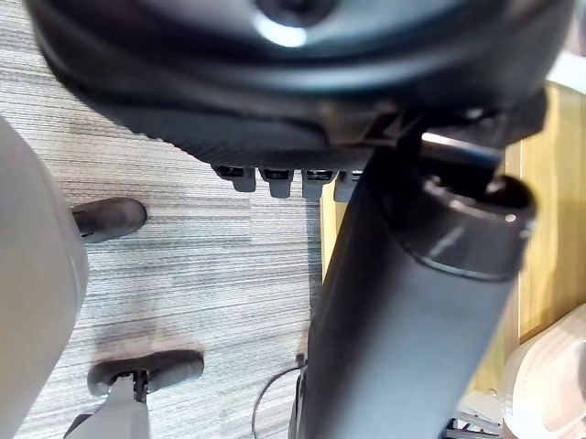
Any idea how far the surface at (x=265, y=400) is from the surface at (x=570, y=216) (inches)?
24.8 in.
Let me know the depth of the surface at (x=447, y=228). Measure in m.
0.035 m.
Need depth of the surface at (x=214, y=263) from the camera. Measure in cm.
55.2 cm.
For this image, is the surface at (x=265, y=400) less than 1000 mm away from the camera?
Yes.
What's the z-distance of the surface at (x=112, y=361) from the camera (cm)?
47.8 cm.
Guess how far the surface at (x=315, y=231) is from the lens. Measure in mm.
655 mm.
